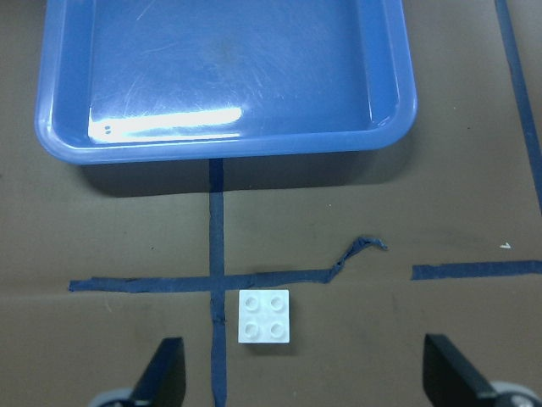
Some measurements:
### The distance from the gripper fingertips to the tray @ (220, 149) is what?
Approximately 14.3 cm

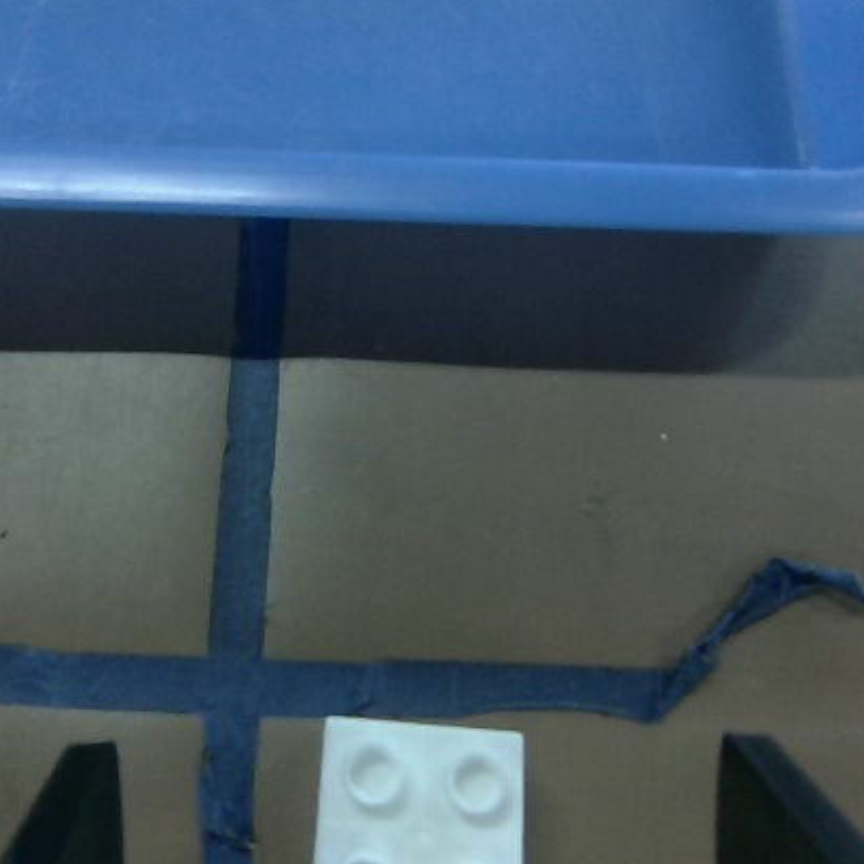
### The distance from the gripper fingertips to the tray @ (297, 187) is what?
Approximately 10.1 cm

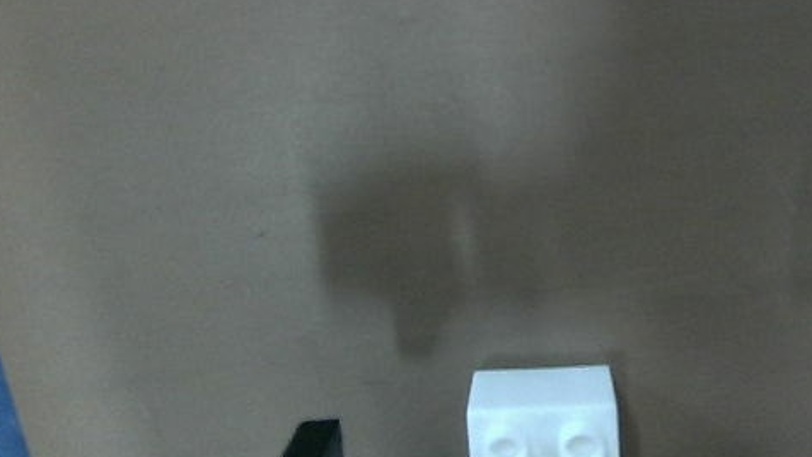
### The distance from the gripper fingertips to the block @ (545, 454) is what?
Approximately 1.9 cm

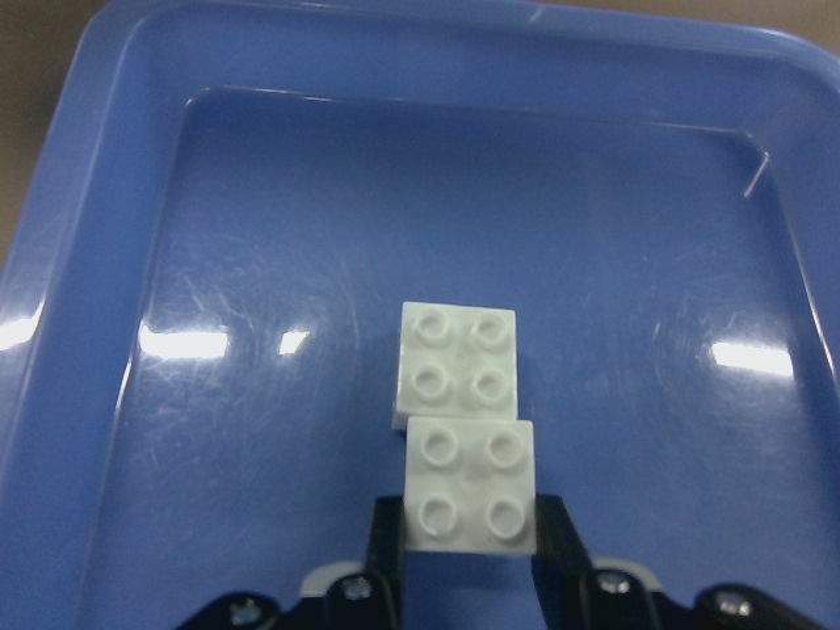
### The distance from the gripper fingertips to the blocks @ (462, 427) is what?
Approximately 2.9 cm

